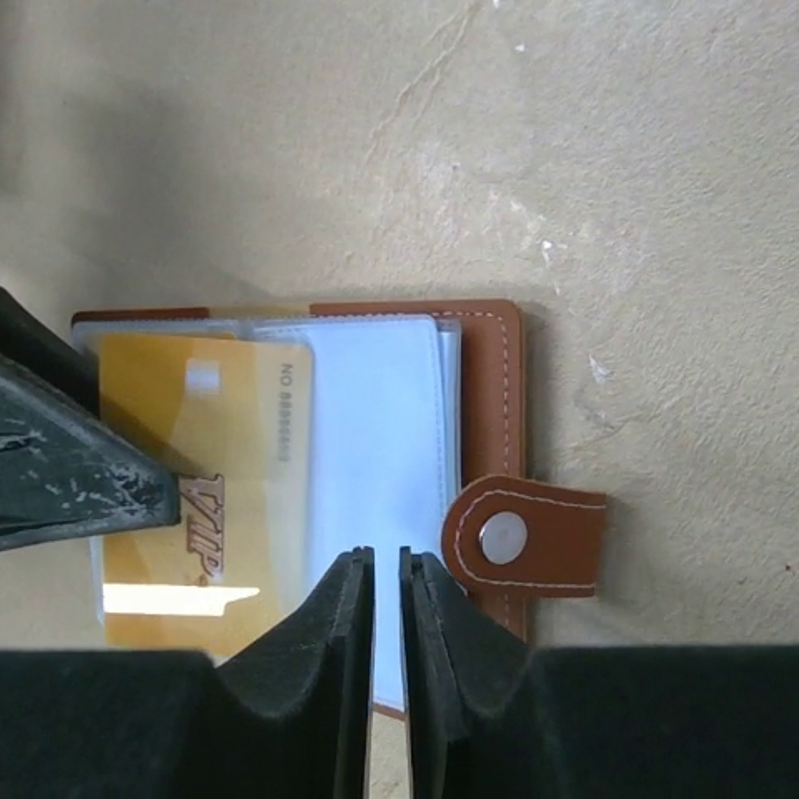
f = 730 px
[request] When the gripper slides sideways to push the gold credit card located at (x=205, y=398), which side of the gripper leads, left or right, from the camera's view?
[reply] left
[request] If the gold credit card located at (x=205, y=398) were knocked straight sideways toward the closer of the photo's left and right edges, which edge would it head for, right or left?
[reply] left
